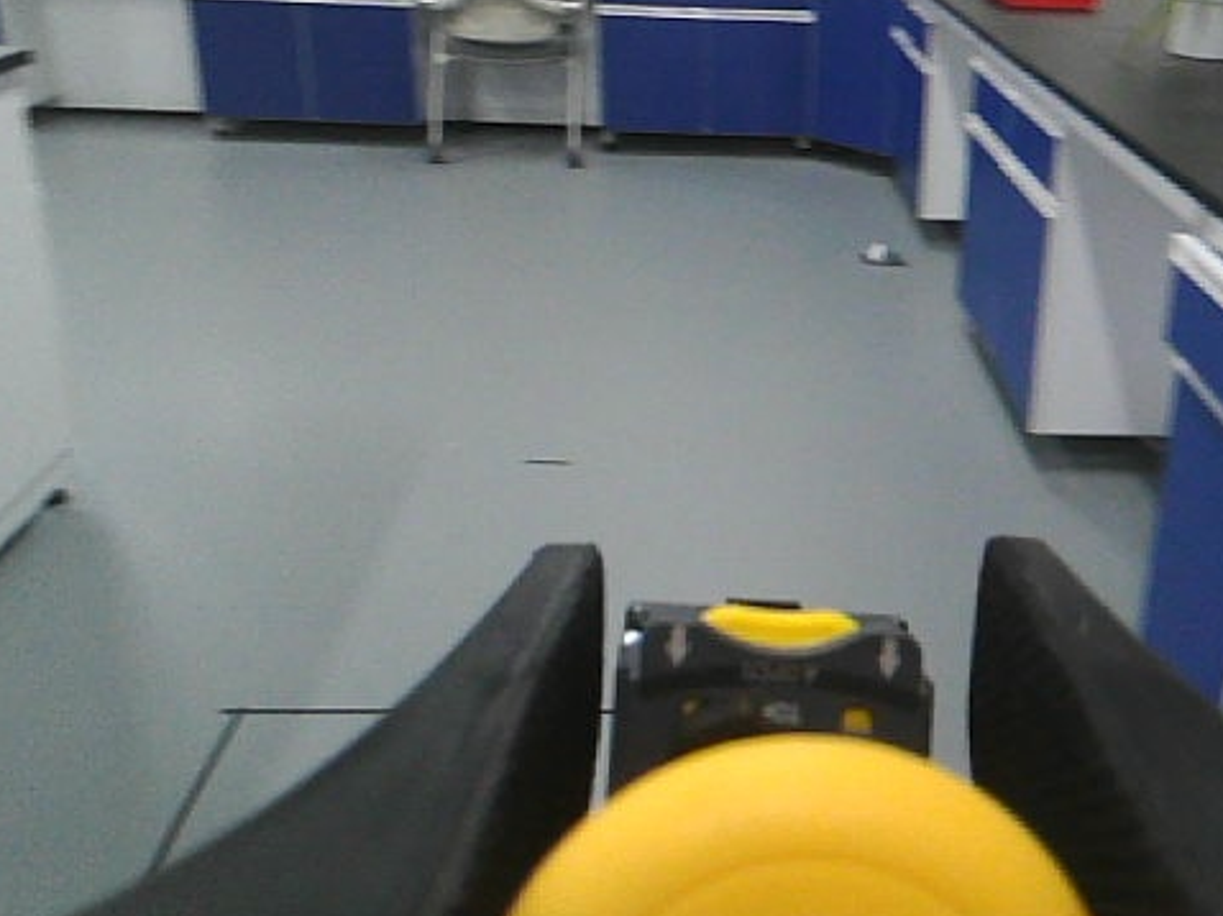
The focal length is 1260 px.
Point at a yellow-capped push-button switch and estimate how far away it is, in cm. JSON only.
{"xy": [766, 628], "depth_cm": 12.1}
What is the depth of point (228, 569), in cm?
202.7
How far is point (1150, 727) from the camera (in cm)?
8.5
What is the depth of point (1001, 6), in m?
3.21
